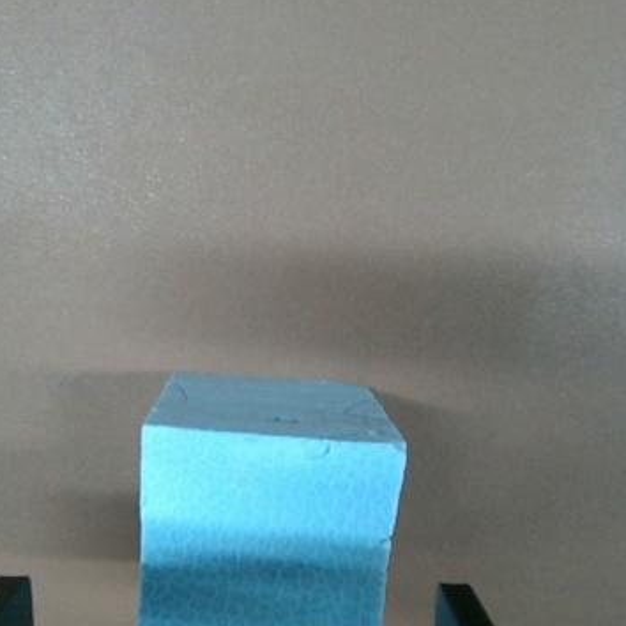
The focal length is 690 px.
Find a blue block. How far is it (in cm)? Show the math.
Position in the image: (269, 517)
Endpoints: (141, 518), (393, 533)
Span in the image = sqrt((393 - 141)^2 + (533 - 518)^2) = 252 px
True span ≈ 5.7 cm
Distance = focal length * true span / span in the image = 690 * 5.7 / 252 = 15.6 cm
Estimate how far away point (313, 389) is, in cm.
19.8
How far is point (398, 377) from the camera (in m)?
0.210
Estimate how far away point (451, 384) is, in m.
0.211
